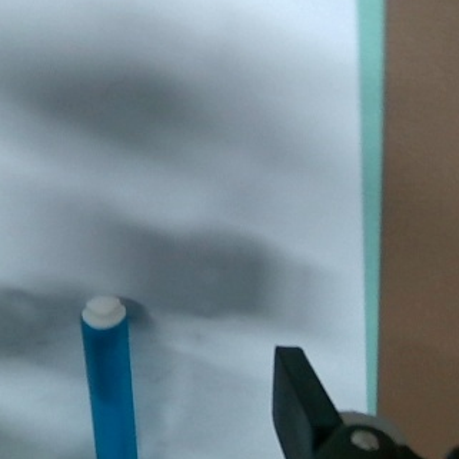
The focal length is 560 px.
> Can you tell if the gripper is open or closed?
No, only part of the gripper is in view, so it isn't clear whether it is open or closed.
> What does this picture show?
A blue cylinder with a white tip stands out against a white surface edged with a light green strip, with a brown area to the right and a black gripper part at the bottom.
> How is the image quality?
Somewhat blurry and grainy, with soft shadows.
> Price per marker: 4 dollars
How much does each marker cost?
Each marker costs 4 dollars.
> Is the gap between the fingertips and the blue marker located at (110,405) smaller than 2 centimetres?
No
